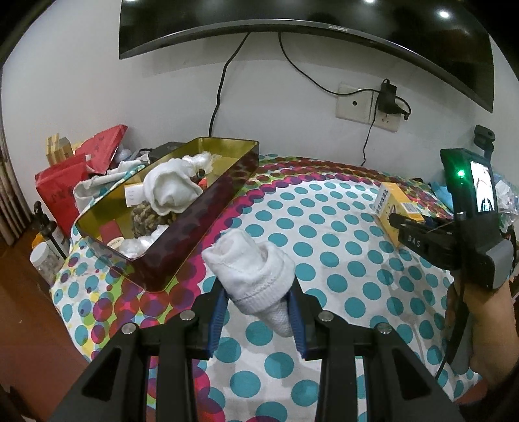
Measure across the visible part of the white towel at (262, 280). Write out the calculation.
Actual span: about 3.7 cm
Opposite edges: (234, 303), (290, 259)
Apparent span = sqrt((290 - 234)^2 + (303 - 259)^2) = 71 px
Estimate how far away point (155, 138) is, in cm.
50.1
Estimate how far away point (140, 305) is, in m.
0.170
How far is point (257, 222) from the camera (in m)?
0.278
